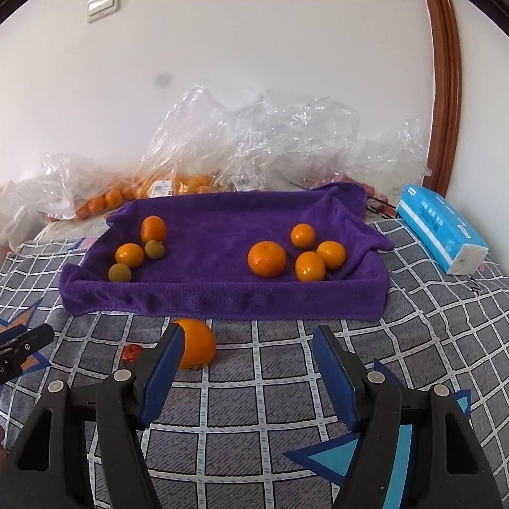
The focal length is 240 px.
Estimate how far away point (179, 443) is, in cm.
12.9
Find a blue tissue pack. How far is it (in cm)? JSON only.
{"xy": [453, 242], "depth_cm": 22.4}
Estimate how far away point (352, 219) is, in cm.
28.9
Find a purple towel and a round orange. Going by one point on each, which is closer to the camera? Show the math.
Purple towel: at (231, 218), depth ≈ 36.1 cm
Round orange: at (266, 257), depth ≈ 24.6 cm
Depths: 24.6 < 36.1
Closer to the camera: round orange
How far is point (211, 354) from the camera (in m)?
0.175
